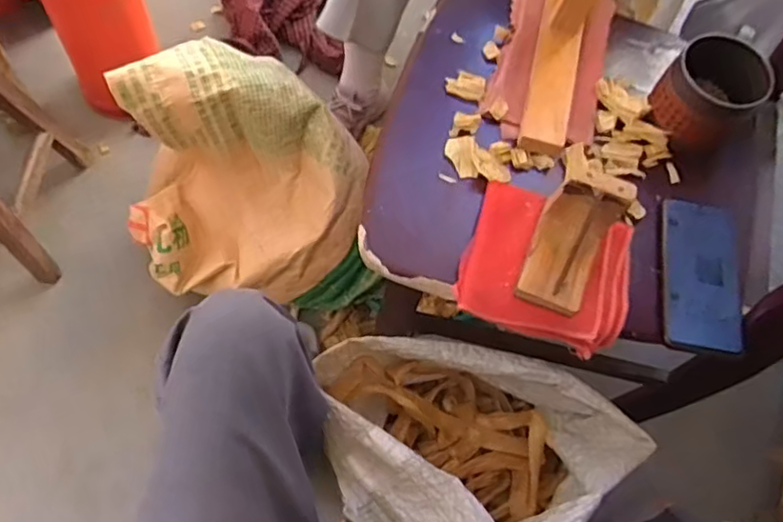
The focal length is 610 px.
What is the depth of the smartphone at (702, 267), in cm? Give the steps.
Opposite edges: (700, 204), (703, 352)
True size across the view ≈ 14.7 cm
Size in pixels = √((703 − 700)² + (352 − 204)²) = 148 px
Depth = focal length × true size / size in pixels = 610 × 14.7 / 148 = 60.6 cm
